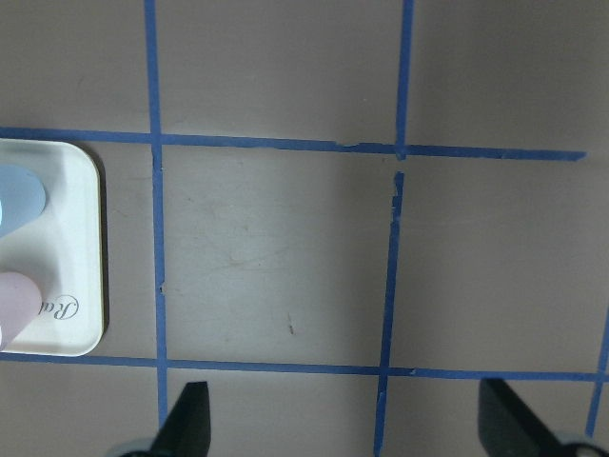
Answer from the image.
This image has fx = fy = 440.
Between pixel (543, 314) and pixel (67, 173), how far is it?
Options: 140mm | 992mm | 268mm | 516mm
516mm
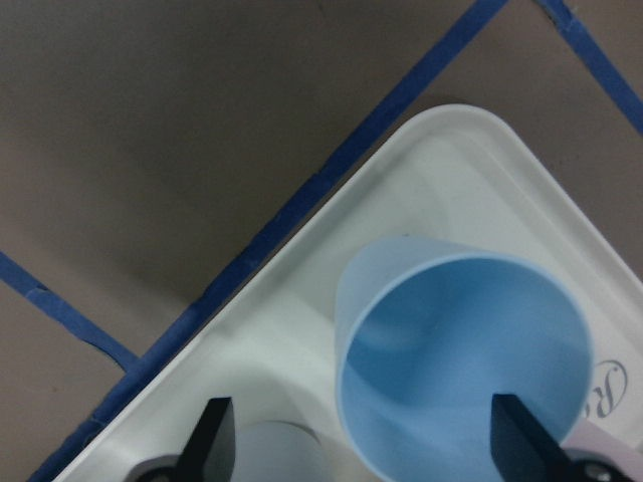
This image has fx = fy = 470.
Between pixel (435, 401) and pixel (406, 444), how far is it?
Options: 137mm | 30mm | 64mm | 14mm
30mm
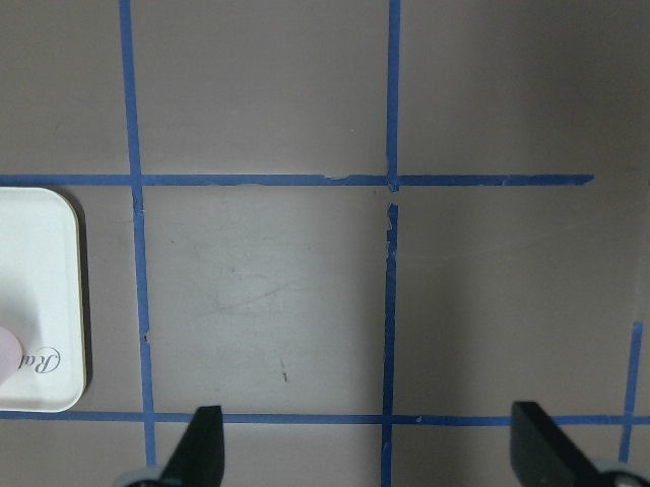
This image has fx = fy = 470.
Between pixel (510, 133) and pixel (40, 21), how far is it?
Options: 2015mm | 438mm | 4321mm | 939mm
438mm
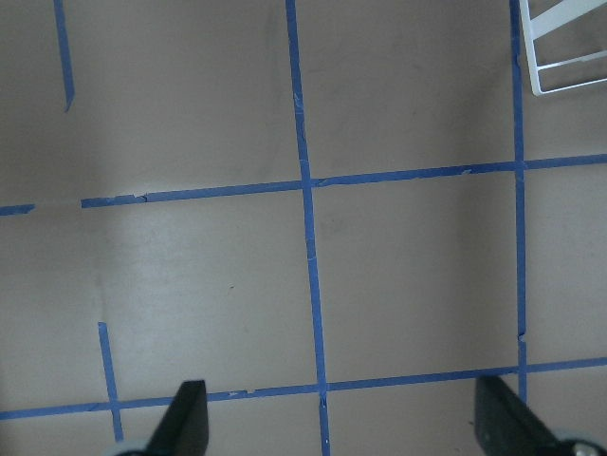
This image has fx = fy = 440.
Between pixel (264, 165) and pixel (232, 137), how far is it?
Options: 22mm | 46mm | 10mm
46mm
